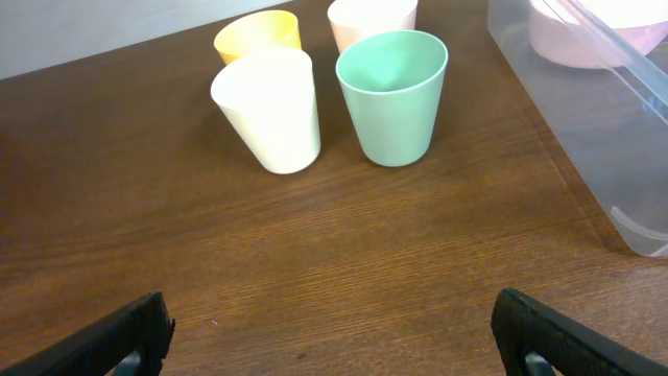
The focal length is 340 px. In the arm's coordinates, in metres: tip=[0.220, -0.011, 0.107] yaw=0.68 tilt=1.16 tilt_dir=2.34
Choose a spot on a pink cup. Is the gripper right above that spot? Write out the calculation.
Pink cup: pixel (362, 19)
Spot straight below the gripper: below the image
Offset right in the image: about 0.015 m
Offset up in the image: about 0.268 m
Image right, in the arm's axes = (cos(yaw), sin(yaw)) = (cos(0.68), sin(0.68)) = (0.778, 0.629)
Image up, in the arm's axes = (-sin(yaw), cos(yaw)) = (-0.629, 0.778)
Move = offset right * image right + offset up * image up = 0.015 * (0.778, 0.629) + 0.268 * (-0.629, 0.778) = (-0.157, 0.218) m
Goal = tip + move = (0.220, -0.011) + (-0.157, 0.218) = (0.063, 0.207) m
Length of the move = sqrt((-0.157)^2 + 0.218^2) = 0.269 m
Lined up (within 0.02 m)? 0.269 >= 0.02, so no
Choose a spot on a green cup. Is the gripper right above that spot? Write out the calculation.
Green cup: pixel (390, 67)
Spot straight below the gripper: below the image
Offset right in the image: about 0.033 m
Offset up in the image: about 0.215 m
Image right, in the arm's axes = (cos(yaw), sin(yaw)) = (cos(0.68), sin(0.68)) = (0.778, 0.629)
Image up, in the arm's axes = (-sin(yaw), cos(yaw)) = (-0.629, 0.778)
Move = offset right * image right + offset up * image up = 0.033 * (0.778, 0.629) + 0.215 * (-0.629, 0.778) = (-0.110, 0.188) m
Goal = tip + move = (0.220, -0.011) + (-0.110, 0.188) = (0.110, 0.177) m
Length of the move = sqrt((-0.110)^2 + 0.188^2) = 0.218 m
Lined up (within 0.02 m)? 0.218 >= 0.02, so no
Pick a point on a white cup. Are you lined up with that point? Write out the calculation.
White cup: pixel (263, 89)
Spot straight below the gripper: below the image
Offset right in the image: about -0.072 m
Offset up in the image: about 0.209 m
Image right, in the arm's axes = (cos(yaw), sin(yaw)) = (cos(0.68), sin(0.68)) = (0.778, 0.629)
Image up, in the arm's axes = (-sin(yaw), cos(yaw)) = (-0.629, 0.778)
Move = offset right * image right + offset up * image up = -0.072 * (0.778, 0.629) + 0.209 * (-0.629, 0.778) = (-0.187, 0.117) m
Goal = tip + move = (0.220, -0.011) + (-0.187, 0.117) = (0.033, 0.106) m
Length of the move = sqrt((-0.187)^2 + 0.117^2) = 0.221 m
Lined up (within 0.02 m)? 0.221 >= 0.02, so no
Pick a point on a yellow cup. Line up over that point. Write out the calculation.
Yellow cup: pixel (267, 27)
Spot straight below the gripper: below the image
Offset right in the image: about -0.077 m
Offset up in the image: about 0.293 m
Image right, in the arm's axes = (cos(yaw), sin(yaw)) = (cos(0.68), sin(0.68)) = (0.778, 0.629)
Image up, in the arm's axes = (-sin(yaw), cos(yaw)) = (-0.629, 0.778)
Move = offset right * image right + offset up * image up = -0.077 * (0.778, 0.629) + 0.293 * (-0.629, 0.778) = (-0.244, 0.180) m
Goal = tip + move = (0.220, -0.011) + (-0.244, 0.180) = (-0.024, 0.169) m
Length of the move = sqrt((-0.244)^2 + 0.180^2) = 0.303 m
Lined up before moving (within 0.02 m)? 0.303 >= 0.02, so no
